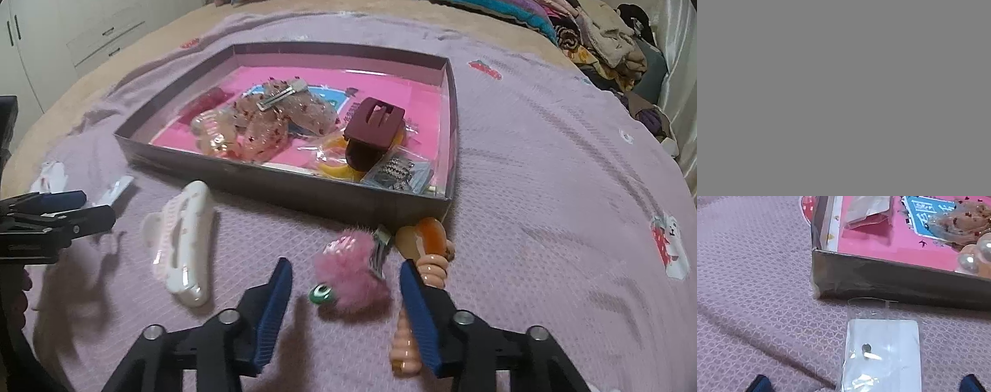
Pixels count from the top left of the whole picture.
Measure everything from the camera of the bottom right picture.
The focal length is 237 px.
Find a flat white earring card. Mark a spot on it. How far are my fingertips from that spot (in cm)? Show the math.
Where the fingertips would meet: pixel (863, 375), depth: about 13.1 cm
Flat white earring card: pixel (882, 382), depth: about 11.4 cm
Forward = object depth - fingertip depth = 11.4 - 13.1 = -1.7 cm
Right of the fingertips: about 0.9 cm
Down from the fingertips: about -0.1 cm
Total distance = sqrt(forward^2 + right^2 + down^2) = sqrt((-1.7)^2 + 0.9^2 + (-0.1)^2) = 1.9 cm
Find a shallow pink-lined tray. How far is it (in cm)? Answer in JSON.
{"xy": [941, 284], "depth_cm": 13.8}
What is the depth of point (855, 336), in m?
0.131
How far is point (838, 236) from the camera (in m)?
0.185
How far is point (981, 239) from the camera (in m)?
0.153
